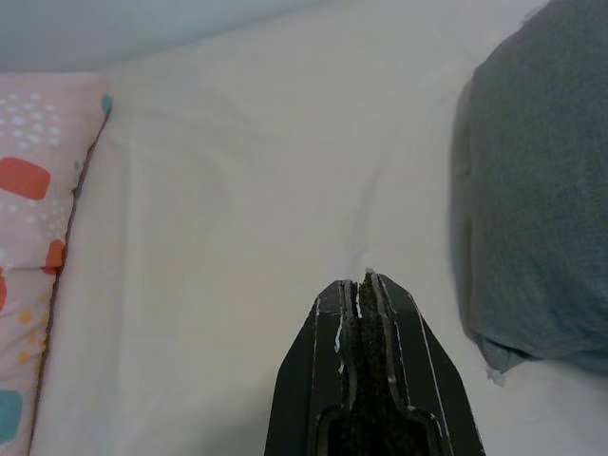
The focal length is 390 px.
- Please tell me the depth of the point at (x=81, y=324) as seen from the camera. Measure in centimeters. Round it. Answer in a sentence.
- The camera is separated from the point at (x=81, y=324) by 46cm.
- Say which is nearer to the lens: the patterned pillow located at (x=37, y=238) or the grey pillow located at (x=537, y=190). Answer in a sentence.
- Checking the patterned pillow located at (x=37, y=238) against the grey pillow located at (x=537, y=190), the one with less depth is the grey pillow.
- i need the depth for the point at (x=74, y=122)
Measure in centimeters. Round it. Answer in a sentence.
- The camera is separated from the point at (x=74, y=122) by 60cm.
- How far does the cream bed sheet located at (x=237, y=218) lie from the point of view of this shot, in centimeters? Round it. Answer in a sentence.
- Measured from the camera, the cream bed sheet located at (x=237, y=218) is 48cm away.
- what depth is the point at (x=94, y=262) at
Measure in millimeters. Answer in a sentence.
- Relative to the camera, the point at (x=94, y=262) sits at a depth of 505mm.
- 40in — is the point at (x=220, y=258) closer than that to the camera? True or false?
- true
